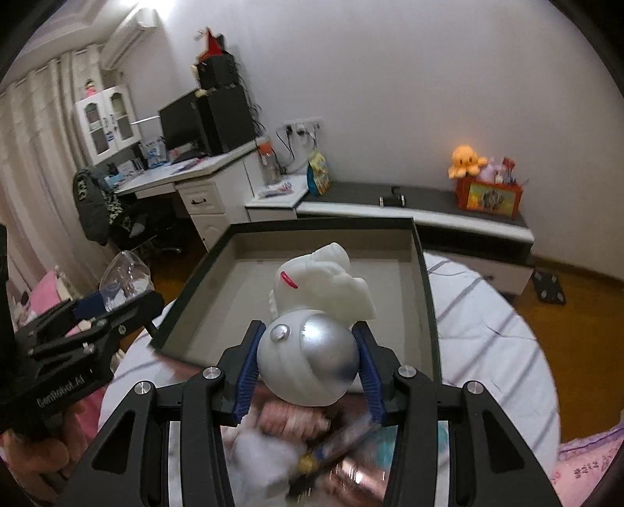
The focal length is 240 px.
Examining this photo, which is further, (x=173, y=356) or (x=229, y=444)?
(x=173, y=356)

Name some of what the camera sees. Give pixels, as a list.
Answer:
- bottle (125, 279)

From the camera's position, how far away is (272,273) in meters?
0.34

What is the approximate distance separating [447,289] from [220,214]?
3.665 feet

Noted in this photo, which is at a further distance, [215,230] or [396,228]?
[215,230]

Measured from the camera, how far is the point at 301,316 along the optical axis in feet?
0.31

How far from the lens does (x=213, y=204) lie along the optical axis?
111.7 centimetres

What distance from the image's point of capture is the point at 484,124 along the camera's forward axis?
30.34 inches

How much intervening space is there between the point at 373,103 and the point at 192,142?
118.0 cm

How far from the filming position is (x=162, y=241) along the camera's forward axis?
1780 millimetres

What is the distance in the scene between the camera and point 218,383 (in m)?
0.07

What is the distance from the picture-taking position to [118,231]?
136.1 cm

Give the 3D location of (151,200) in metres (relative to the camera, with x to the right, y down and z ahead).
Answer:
(-1.246, -0.542, 1.582)

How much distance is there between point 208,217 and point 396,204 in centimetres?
94.8

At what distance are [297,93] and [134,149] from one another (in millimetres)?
1847

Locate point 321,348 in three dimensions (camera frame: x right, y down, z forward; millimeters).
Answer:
(5, 30, 86)

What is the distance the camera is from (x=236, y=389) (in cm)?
7.0

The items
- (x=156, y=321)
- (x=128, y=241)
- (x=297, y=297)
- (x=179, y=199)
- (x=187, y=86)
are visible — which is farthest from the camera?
(x=179, y=199)
